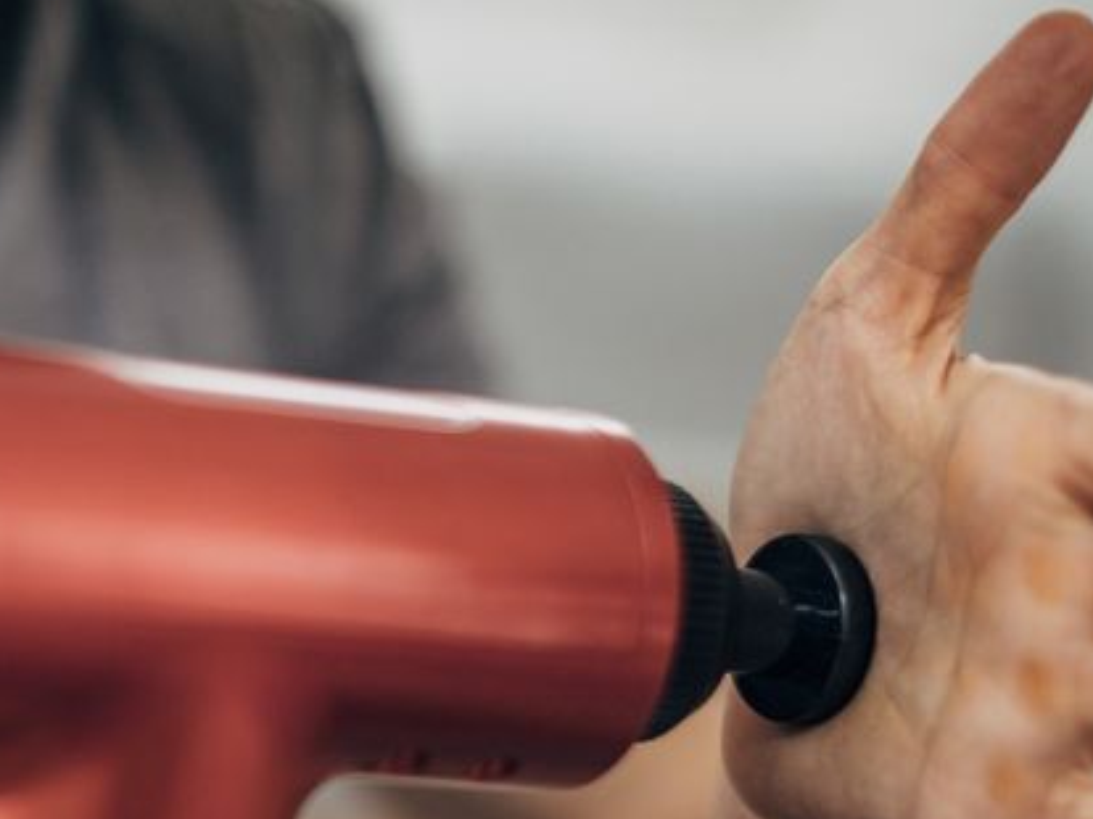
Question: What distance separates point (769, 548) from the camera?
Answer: 544 mm

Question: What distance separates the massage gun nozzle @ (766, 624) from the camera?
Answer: 519 mm

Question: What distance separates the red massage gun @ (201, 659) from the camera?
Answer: 467 mm

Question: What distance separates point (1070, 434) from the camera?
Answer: 510 mm

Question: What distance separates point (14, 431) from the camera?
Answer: 453 mm

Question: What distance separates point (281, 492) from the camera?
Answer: 468 mm

